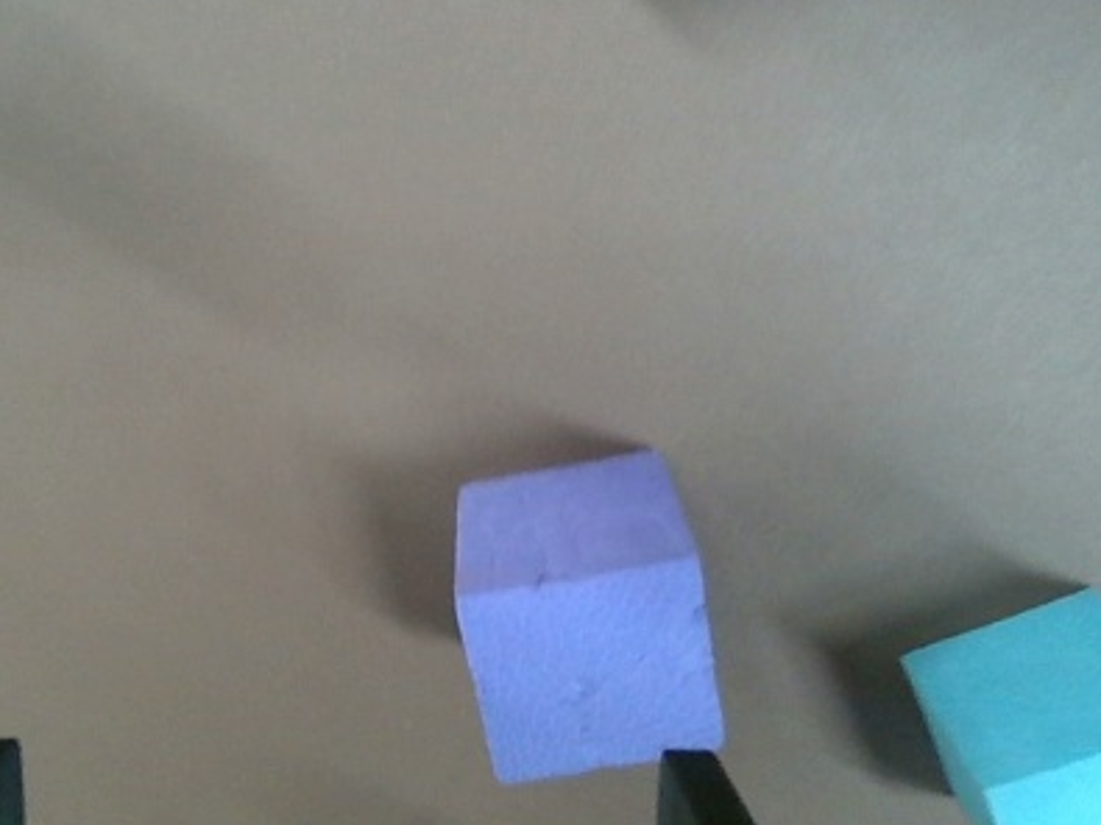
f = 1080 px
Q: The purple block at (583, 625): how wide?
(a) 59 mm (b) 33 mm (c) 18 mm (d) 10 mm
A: a
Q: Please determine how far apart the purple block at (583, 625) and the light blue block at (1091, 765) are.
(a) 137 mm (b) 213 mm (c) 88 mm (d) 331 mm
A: a
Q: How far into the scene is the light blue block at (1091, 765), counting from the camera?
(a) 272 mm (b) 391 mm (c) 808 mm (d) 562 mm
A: a
